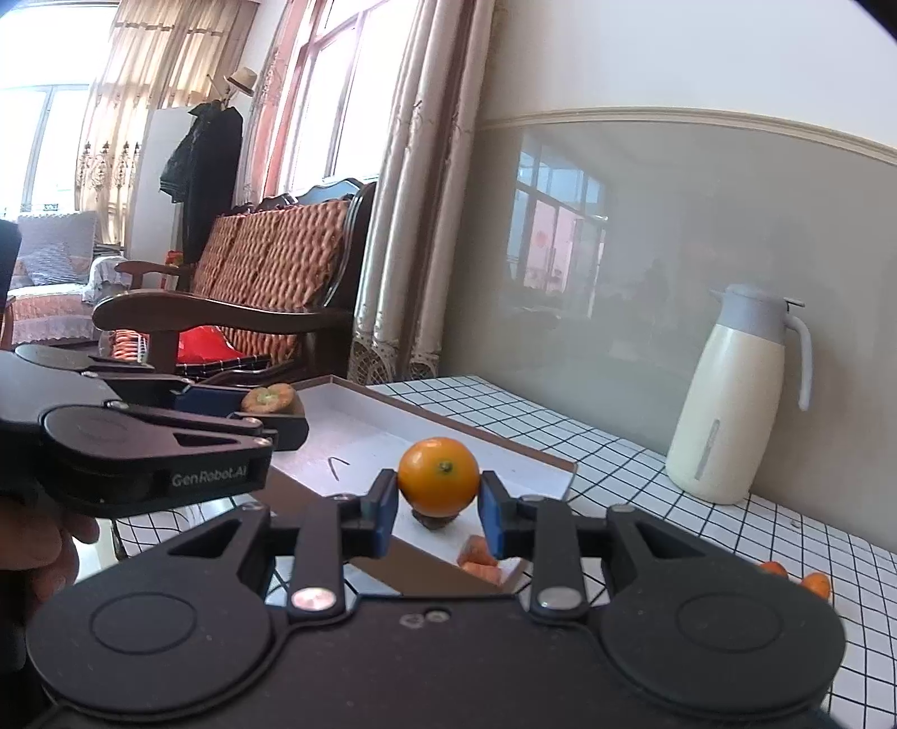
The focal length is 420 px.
Q1. If this photo were flipped left to right, would the orange near x=437, y=471 appear to the right or left of the cream thermos jug?
A) right
B) left
A1. A

Q2. In an upside-down mirrored copy of this picture, flipped only top to bottom, which half holds the cream thermos jug: right or left?
A) left
B) right
A2. B

Q3. If a fog effect that thickens with distance were added to this image, which of the orange near x=437, y=471 or the cream thermos jug would look more washed out?
A) the orange
B) the cream thermos jug
A3. B

Q4. Would the orange near x=437, y=471 need a longer hook than the cream thermos jug to pull it in to the camera?
A) yes
B) no
A4. B

